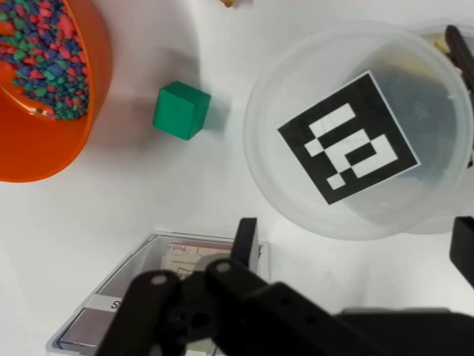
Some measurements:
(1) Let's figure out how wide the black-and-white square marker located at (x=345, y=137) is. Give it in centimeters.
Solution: 5.8
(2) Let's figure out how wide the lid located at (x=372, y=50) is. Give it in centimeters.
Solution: 12.5
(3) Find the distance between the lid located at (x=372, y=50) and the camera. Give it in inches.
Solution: 7.1
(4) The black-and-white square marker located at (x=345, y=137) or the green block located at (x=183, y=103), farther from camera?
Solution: green block
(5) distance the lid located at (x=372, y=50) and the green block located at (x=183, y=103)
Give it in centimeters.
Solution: 13.9
